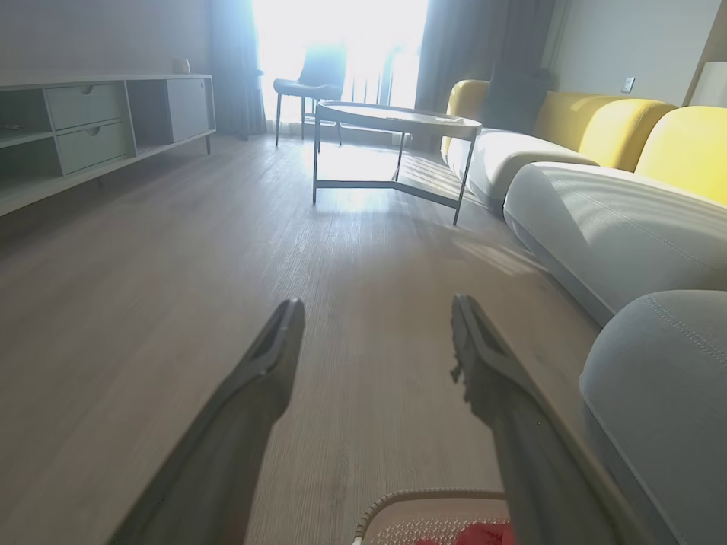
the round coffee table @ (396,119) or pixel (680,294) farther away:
The round coffee table @ (396,119).
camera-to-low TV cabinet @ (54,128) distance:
1.25 metres.
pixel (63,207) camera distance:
1.55 metres.
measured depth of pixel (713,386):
0.44 metres.
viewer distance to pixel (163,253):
1.28 metres.
